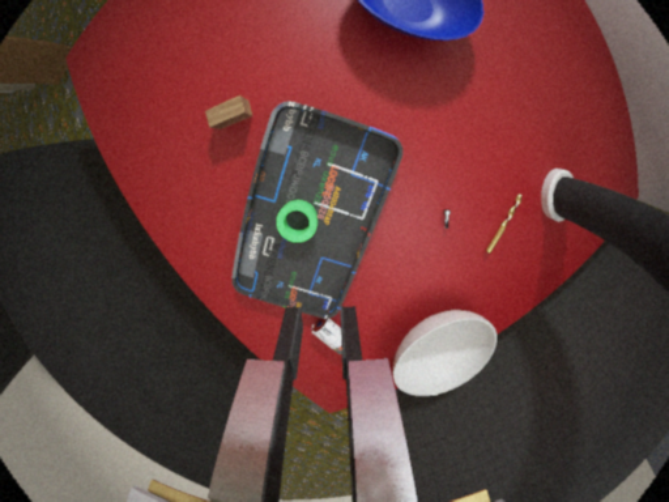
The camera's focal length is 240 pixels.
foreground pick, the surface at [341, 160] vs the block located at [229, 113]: The block located at [229, 113].
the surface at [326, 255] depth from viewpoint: 0.326 metres.
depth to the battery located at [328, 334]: 0.342 metres.
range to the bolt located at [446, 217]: 0.303 metres.
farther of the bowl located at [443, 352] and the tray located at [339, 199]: The bowl.
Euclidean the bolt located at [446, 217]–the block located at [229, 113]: 0.300 metres.
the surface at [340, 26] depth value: 0.212 metres.
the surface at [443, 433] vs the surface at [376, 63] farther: The surface at [443, 433].
